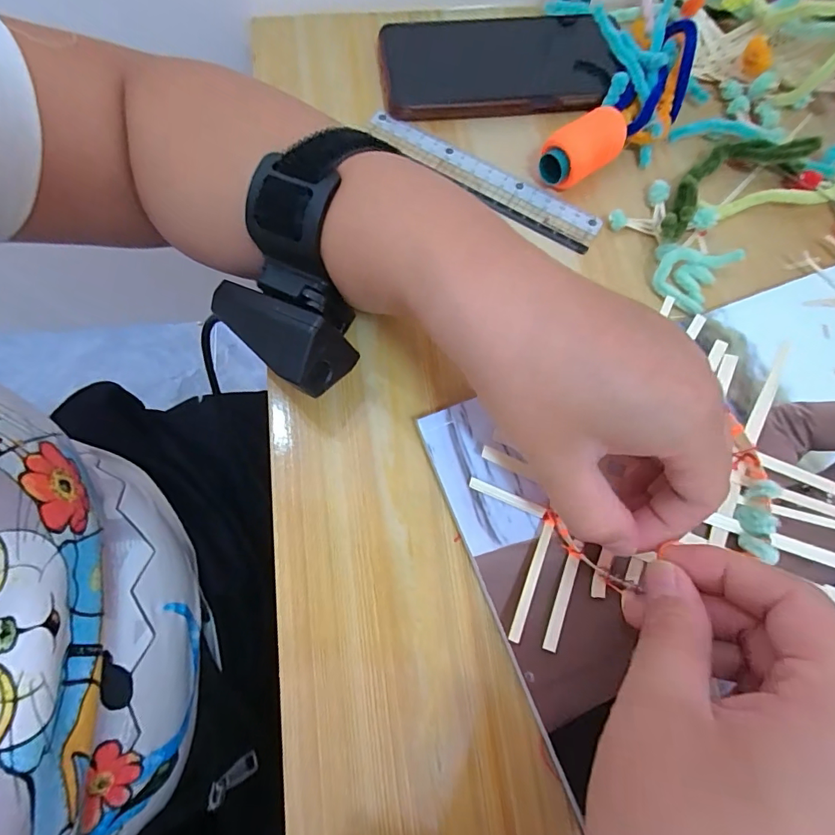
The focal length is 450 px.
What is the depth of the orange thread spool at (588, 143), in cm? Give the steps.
Opposite edges: (539, 174), (626, 119)
Actual size: about 6.1 cm
Apparent size = sqrt((626 - 539)^2 + (174 - 119)^2) = 103 px
Distance = focal length * actual size / apparent size = 450 * 6.1 / 103 = 26.7 cm
